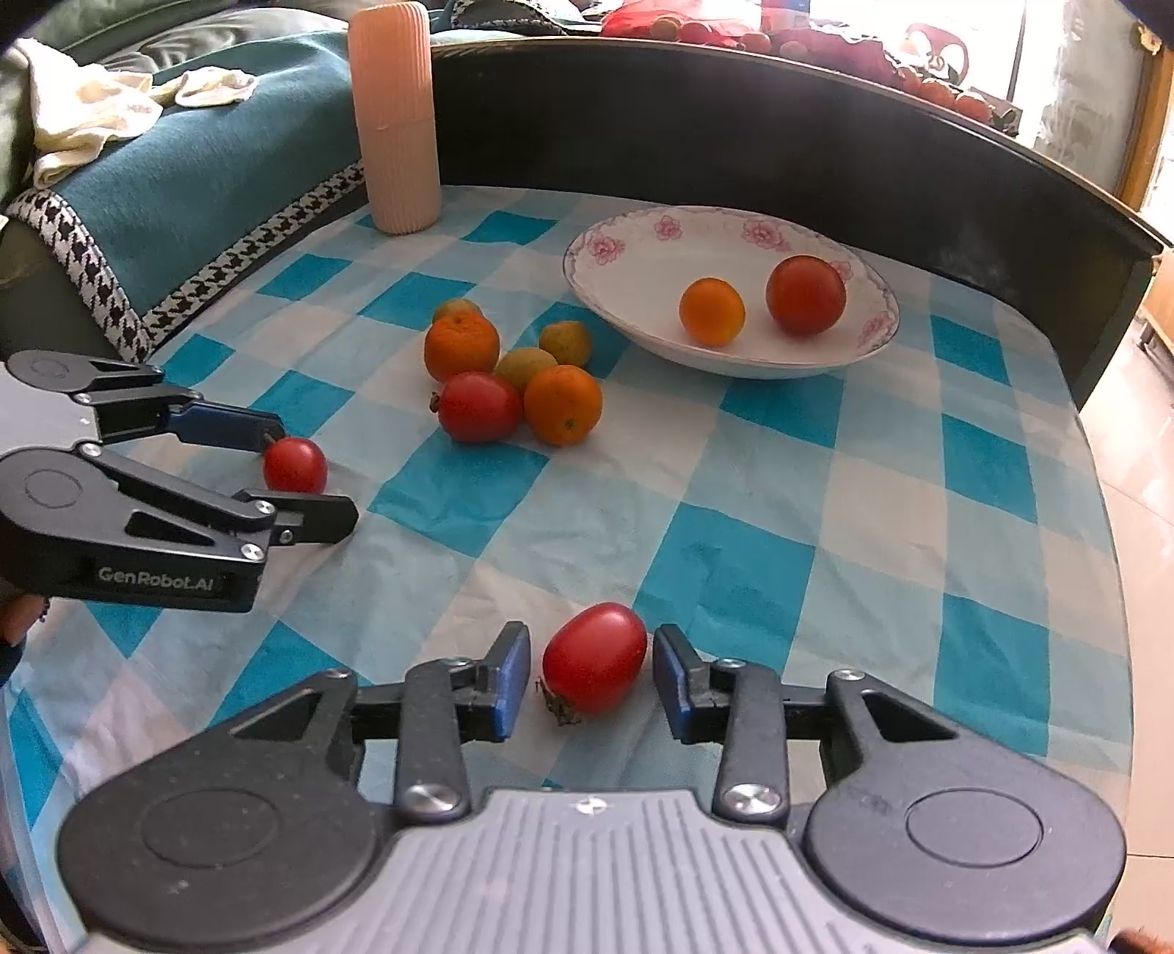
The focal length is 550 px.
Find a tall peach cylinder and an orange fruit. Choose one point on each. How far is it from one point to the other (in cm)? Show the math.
Tall peach cylinder: at (405, 197), depth ≈ 34.8 cm
Orange fruit: at (564, 398), depth ≈ 21.0 cm
Offset across the image ≈ 23.3 cm
Depth offset = 34.8 - 21.0 = 13.8 cm
Distance = sqrt(offset across the image^2 + depth offset^2) = sqrt(23.3^2 + 13.8^2) = 27.1 cm
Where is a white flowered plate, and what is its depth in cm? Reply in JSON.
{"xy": [633, 263], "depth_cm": 30.8}
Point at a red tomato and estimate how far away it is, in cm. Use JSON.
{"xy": [805, 289], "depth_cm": 24.6}
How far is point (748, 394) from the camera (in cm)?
24.9
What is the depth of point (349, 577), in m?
0.19
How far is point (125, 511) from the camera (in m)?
0.10
